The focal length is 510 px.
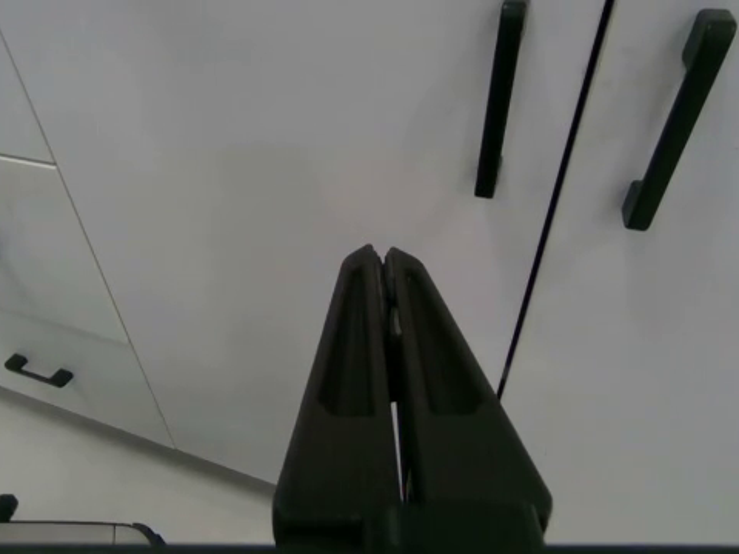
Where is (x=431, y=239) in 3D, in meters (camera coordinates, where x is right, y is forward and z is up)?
(0.038, 0.302, 0.022)

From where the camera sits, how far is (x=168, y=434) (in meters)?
0.65

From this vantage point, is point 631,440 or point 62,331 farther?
point 62,331

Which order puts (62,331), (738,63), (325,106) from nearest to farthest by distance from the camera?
(738,63) < (325,106) < (62,331)

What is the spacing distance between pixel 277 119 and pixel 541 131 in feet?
0.50

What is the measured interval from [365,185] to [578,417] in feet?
0.69

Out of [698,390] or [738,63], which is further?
[698,390]

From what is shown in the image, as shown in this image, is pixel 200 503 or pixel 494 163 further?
pixel 200 503

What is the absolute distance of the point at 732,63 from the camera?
19.9 centimetres

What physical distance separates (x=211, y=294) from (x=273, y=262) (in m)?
0.09

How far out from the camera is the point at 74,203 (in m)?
0.42

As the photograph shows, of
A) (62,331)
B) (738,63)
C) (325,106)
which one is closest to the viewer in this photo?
(738,63)

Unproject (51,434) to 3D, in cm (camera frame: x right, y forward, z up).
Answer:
(-51.5, 79.5, -25.7)

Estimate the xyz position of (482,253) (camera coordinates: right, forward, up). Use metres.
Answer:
(0.066, 0.293, 0.013)

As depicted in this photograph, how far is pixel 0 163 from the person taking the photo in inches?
16.75

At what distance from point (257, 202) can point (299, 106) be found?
3.24 inches

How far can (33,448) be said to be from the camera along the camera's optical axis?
2.554ft

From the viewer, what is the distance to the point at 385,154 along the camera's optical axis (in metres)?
0.28

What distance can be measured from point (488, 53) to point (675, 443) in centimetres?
27.0

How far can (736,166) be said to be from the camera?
220 mm

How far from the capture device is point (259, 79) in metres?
0.29

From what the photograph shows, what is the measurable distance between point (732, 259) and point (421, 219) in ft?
0.50

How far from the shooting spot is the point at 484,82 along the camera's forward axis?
236mm
